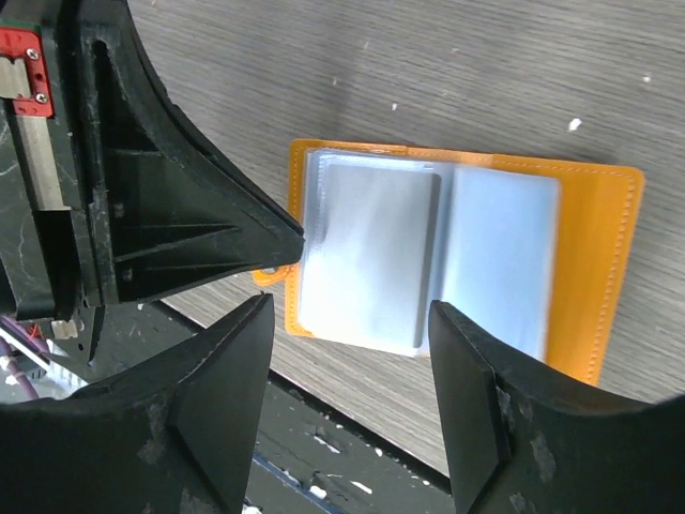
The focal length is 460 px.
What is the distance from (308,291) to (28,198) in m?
0.136

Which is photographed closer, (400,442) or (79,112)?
(79,112)

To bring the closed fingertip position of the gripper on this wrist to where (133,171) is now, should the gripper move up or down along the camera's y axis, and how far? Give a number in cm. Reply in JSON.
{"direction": "up", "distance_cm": 4.5}

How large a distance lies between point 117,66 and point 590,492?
13.3cm

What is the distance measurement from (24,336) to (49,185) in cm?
37.7

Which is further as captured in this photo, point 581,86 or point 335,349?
point 335,349

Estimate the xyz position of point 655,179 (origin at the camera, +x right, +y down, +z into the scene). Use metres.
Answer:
(0.125, -0.031, 0.180)

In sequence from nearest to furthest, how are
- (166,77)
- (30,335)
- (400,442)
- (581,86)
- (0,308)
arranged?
(581,86) → (400,442) → (166,77) → (0,308) → (30,335)

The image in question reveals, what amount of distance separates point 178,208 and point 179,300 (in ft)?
0.539

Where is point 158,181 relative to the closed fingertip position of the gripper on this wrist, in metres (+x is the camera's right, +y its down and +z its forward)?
(-0.063, -0.043, 0.008)

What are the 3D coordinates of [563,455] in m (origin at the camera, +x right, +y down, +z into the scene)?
(0.026, 0.023, 0.053)

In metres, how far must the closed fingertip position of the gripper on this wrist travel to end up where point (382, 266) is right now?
0.078

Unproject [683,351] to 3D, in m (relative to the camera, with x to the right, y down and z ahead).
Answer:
(0.143, 0.040, 0.187)

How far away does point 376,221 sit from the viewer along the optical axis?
0.721ft

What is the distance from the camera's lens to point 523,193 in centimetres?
19.2

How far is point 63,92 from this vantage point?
0.364 ft

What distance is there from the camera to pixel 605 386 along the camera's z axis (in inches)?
8.03

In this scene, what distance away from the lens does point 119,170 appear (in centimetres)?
14.9

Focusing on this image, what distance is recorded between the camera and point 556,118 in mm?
191

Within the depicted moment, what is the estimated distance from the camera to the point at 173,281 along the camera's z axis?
0.183 metres

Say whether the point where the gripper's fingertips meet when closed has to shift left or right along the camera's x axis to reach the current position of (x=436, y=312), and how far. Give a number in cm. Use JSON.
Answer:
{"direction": "right", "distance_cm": 2.6}

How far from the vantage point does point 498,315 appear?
0.669ft

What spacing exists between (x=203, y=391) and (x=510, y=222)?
0.153 m

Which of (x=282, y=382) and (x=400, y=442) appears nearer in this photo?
(x=400, y=442)

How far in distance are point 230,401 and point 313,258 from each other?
0.134 meters

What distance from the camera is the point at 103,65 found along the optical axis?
0.405 feet

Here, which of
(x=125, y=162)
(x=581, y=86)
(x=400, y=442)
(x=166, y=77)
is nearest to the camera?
(x=125, y=162)
